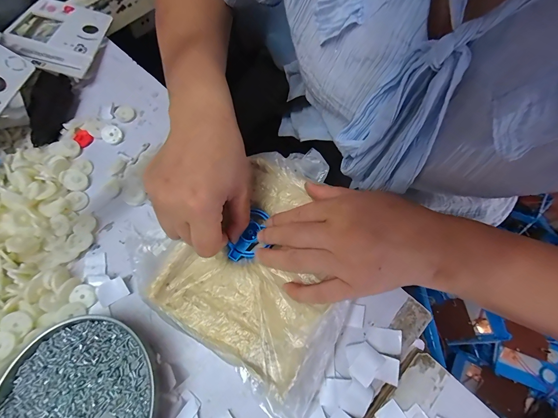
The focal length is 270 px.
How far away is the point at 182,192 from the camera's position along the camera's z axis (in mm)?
195

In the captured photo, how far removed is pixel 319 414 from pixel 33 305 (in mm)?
274

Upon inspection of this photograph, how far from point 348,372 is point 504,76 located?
246 mm

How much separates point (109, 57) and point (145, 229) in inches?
11.27

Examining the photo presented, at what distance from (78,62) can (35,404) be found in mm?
391

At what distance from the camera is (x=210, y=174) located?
0.651 ft

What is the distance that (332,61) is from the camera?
0.23 m

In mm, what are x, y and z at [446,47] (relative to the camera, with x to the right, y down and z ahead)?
(97, -94, 160)

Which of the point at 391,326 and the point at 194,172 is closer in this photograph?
the point at 194,172

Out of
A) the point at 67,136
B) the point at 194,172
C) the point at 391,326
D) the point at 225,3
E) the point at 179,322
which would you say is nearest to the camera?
the point at 194,172

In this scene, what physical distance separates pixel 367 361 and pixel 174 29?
0.35 metres

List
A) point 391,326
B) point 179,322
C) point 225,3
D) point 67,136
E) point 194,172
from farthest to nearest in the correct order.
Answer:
point 67,136, point 225,3, point 391,326, point 179,322, point 194,172

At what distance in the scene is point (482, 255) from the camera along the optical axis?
199mm

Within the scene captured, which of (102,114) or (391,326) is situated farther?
(102,114)

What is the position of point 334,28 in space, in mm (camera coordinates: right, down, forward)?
(43, -140, 213)

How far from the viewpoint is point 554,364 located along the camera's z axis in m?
0.50

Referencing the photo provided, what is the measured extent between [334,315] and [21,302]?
28.1 centimetres

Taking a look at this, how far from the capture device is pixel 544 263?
0.619 feet

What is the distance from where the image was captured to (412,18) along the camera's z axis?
0.17 metres

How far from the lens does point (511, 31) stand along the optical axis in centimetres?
15.1

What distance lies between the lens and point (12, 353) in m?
0.23

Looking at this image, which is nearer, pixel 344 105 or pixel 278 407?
pixel 278 407

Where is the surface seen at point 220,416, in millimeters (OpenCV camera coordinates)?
(-50, 176, 232)
